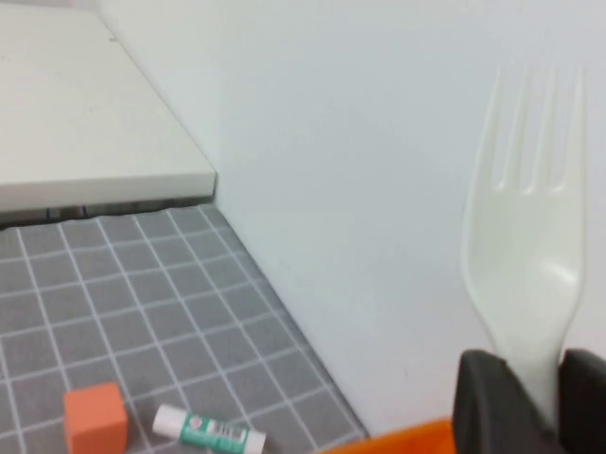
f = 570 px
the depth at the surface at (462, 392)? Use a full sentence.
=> From where the picture was taken, the surface at (462, 392) is about 111 millimeters away.
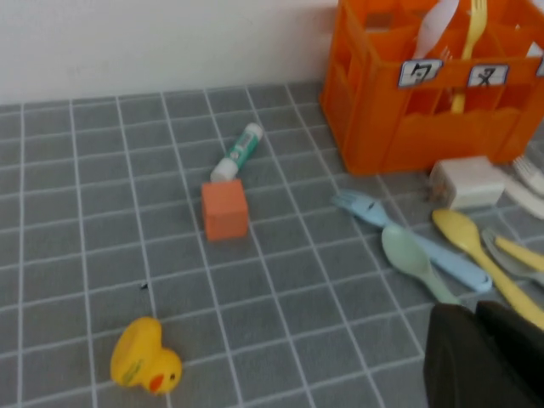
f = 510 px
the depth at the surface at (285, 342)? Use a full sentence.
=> From where the picture was taken, the surface at (285, 342) is about 409 millimeters away.
